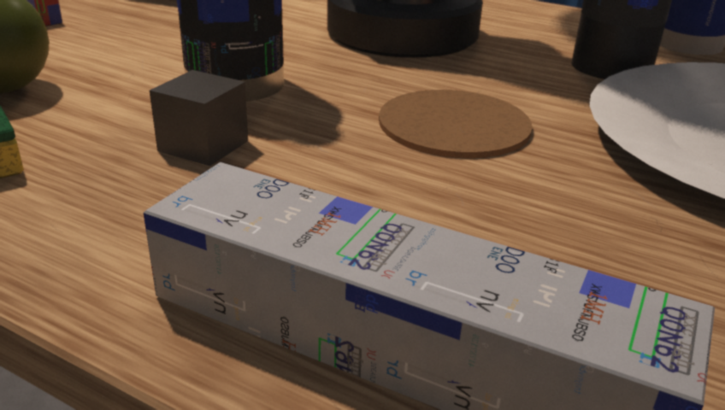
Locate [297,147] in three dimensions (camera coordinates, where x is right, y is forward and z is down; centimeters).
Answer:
(-3.7, 39.5, -3.3)

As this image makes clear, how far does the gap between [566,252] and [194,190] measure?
0.166 m

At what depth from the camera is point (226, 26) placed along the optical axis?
1.385 feet

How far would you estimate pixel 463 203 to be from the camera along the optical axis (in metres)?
0.347

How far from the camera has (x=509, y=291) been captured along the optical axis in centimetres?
22.1

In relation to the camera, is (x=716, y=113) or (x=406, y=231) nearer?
(x=406, y=231)

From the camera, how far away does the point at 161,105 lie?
0.368 m

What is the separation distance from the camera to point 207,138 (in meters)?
0.364

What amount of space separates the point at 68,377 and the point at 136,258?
6.2 centimetres

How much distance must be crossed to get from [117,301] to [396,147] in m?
0.186

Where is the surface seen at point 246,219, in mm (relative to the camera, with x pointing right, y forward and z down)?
(-42, 252, 5)

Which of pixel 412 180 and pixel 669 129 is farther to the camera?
pixel 669 129

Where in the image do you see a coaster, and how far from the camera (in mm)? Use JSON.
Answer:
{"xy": [455, 124], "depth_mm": 420}

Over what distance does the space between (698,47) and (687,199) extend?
0.260m

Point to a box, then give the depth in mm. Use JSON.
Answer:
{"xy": [422, 301], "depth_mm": 215}

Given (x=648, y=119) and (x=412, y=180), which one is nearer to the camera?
(x=412, y=180)

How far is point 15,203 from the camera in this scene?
1.092 ft

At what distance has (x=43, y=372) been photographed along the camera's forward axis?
262 millimetres

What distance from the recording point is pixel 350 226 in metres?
0.250
